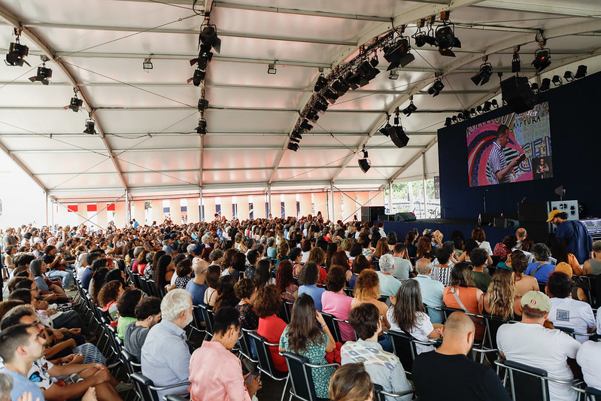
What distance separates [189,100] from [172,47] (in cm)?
332

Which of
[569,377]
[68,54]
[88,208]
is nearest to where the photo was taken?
[569,377]

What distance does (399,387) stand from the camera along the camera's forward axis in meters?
2.13

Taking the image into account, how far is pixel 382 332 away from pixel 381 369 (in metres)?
1.11

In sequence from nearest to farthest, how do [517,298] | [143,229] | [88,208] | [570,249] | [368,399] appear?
[368,399] < [517,298] < [570,249] < [143,229] < [88,208]

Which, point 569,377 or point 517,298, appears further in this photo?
point 517,298

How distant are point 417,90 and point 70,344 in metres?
12.0

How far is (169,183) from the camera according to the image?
60.5 feet

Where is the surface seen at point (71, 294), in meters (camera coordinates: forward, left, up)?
(7.67, 4.79, -1.97)

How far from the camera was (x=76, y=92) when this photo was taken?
10805 mm

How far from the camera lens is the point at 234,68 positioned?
1047 centimetres

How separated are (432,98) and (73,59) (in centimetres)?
1161

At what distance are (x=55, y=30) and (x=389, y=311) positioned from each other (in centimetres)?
906

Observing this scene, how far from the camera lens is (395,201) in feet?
70.5

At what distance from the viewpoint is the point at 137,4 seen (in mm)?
7000

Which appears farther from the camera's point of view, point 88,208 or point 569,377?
point 88,208

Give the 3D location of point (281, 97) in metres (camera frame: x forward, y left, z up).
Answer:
(12.65, 0.65, 3.56)

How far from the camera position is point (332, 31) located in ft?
28.1

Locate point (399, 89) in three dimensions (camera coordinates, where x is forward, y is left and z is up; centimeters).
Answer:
(1273, -342, 387)

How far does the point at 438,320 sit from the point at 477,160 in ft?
36.7

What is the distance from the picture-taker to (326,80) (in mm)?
10492

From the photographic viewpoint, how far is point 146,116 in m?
13.0
